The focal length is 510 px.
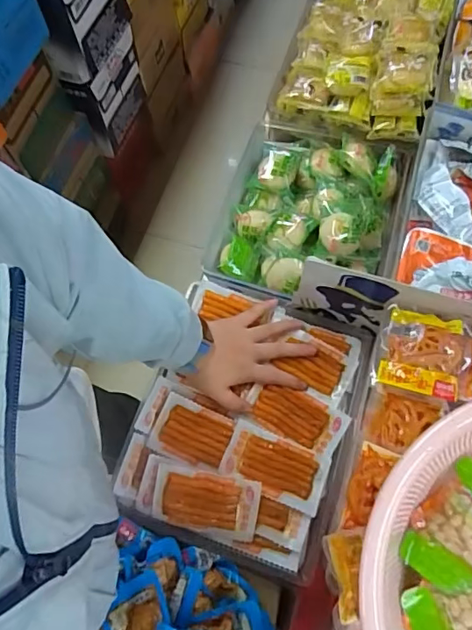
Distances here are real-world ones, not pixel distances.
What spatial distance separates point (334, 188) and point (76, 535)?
60.9cm

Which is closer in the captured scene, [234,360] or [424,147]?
[234,360]

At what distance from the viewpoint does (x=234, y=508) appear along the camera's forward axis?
1.943ft

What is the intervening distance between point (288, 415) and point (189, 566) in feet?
0.646

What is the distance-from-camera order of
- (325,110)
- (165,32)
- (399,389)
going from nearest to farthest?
(399,389) → (325,110) → (165,32)

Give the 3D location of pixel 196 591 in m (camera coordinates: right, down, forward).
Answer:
(-0.043, 0.292, 0.567)

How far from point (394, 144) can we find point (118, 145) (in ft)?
2.834

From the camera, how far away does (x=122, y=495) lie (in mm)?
615

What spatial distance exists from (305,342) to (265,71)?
1621mm

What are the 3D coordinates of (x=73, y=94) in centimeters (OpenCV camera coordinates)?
(-38.2, -51.9, 115.2)

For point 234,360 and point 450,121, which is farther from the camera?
point 450,121

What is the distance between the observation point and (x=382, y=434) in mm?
528

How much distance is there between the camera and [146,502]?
0.612m

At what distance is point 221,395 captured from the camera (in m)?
0.625

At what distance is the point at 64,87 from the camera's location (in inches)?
44.35

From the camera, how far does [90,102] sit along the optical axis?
46.86 inches

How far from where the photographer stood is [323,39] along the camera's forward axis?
31.69 inches

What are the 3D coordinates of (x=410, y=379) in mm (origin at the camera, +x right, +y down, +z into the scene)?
(179, 65, 537)

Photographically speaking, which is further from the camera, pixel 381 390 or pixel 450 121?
pixel 450 121

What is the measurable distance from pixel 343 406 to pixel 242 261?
24.4 centimetres

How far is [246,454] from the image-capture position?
620mm

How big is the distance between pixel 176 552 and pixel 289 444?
17.3 cm

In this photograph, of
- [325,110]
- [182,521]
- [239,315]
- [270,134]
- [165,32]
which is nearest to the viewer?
[182,521]
